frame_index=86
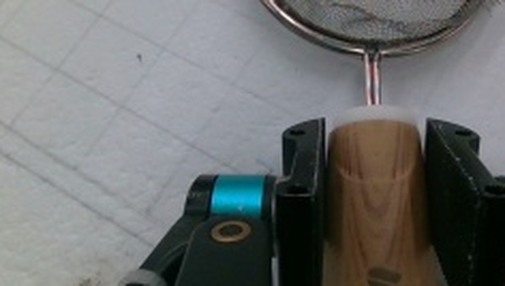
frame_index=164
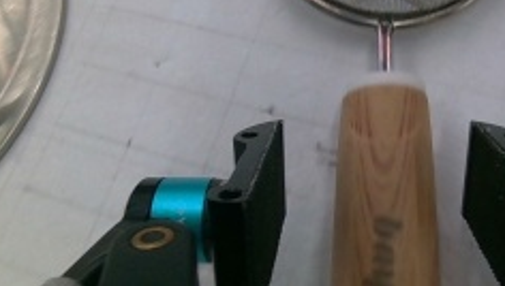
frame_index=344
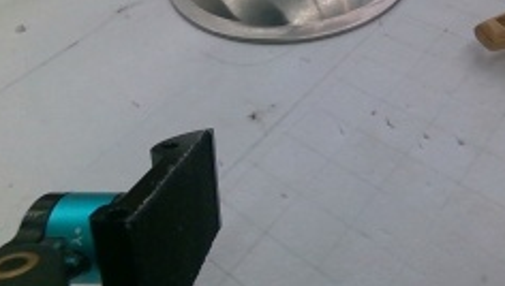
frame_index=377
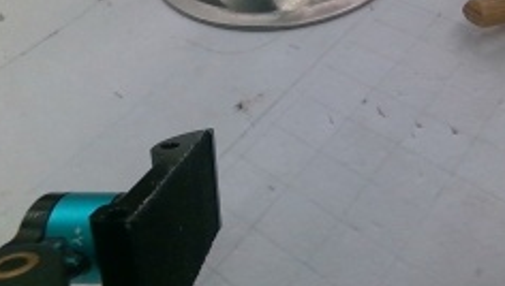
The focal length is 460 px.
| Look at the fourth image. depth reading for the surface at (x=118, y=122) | 20.9 centimetres. |
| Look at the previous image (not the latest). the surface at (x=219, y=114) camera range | 21.3 centimetres. |
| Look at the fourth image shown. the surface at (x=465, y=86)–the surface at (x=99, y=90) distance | 16.3 centimetres. |
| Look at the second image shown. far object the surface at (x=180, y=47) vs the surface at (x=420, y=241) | The surface at (x=180, y=47). |
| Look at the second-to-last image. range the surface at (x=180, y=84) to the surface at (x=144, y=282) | 16.4 centimetres. |
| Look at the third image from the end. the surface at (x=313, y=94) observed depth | 12.5 centimetres. |
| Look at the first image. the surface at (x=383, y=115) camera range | 8.6 centimetres. |
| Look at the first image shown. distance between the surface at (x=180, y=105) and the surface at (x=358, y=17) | 5.2 centimetres. |
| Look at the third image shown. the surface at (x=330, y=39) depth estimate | 23.2 centimetres. |
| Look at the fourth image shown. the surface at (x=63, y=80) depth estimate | 23.1 centimetres. |
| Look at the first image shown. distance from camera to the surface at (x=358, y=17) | 10.9 centimetres. |
